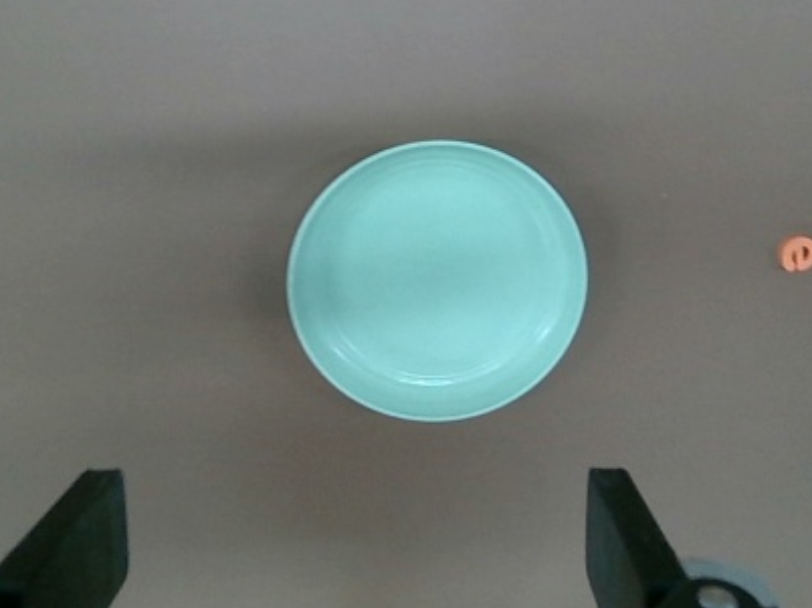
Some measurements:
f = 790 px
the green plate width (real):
7.7in
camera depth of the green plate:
21.2in
